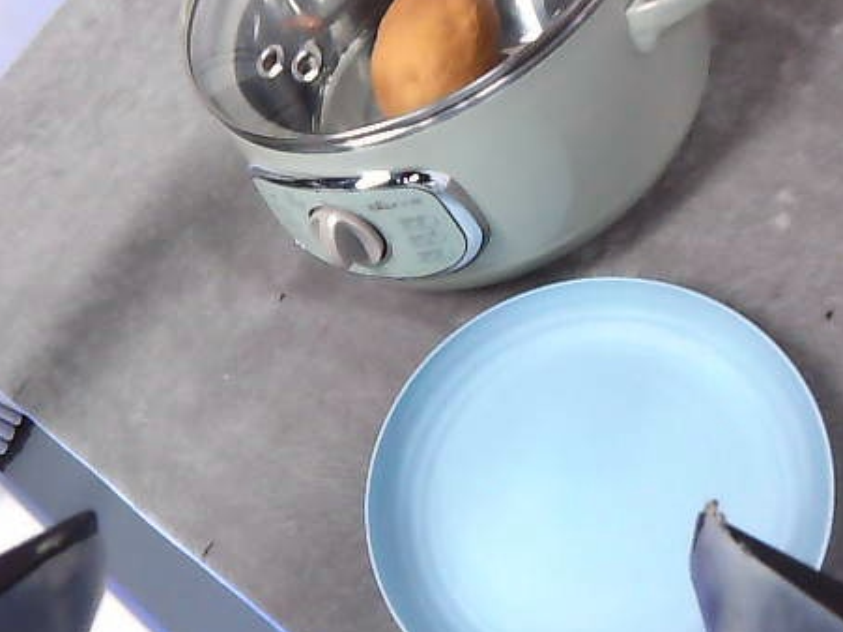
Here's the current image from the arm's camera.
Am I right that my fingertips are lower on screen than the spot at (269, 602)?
no
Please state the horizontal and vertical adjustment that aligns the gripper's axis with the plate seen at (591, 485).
8.6 cm to the right, then 11.3 cm down
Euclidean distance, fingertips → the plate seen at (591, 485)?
26.2 cm
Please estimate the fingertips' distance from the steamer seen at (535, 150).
26.1 cm
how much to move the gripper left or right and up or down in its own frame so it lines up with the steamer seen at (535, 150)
5.7 cm to the right, then 3.0 cm up
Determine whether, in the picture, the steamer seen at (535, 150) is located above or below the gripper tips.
above
